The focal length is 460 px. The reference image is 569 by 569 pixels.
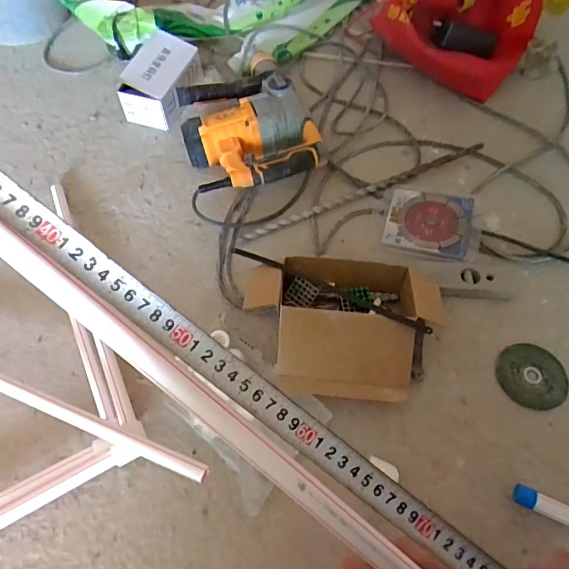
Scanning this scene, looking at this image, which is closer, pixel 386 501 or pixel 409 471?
pixel 386 501

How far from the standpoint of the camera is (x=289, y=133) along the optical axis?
0.820 metres

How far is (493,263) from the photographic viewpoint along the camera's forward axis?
28.06 inches

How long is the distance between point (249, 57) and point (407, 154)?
40.4 centimetres

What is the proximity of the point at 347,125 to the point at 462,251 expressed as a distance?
0.341 m

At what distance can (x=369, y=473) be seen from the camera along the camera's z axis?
0.962ft

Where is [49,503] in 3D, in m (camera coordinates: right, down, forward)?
(-0.297, 0.277, 0.577)

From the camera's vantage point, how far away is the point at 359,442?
1.979ft

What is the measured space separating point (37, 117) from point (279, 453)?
0.951 metres

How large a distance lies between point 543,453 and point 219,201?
619 millimetres

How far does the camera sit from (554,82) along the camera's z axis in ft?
2.968

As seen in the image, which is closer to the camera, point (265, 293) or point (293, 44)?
point (265, 293)

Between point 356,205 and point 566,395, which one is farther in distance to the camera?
point 356,205

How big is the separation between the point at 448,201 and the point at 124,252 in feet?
1.826

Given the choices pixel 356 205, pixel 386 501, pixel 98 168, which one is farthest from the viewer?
pixel 98 168

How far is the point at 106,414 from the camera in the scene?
607mm

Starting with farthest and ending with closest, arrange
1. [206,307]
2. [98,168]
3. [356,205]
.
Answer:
[98,168] > [356,205] > [206,307]

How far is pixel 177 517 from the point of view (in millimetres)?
569

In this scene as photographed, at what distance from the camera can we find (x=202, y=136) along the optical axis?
804 mm

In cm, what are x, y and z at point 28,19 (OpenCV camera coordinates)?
(-57.9, -59.9, 103.1)

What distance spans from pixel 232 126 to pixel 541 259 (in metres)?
0.554

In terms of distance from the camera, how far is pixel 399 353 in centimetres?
59.3

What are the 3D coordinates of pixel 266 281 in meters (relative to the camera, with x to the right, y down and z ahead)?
(-0.025, -0.004, 0.637)
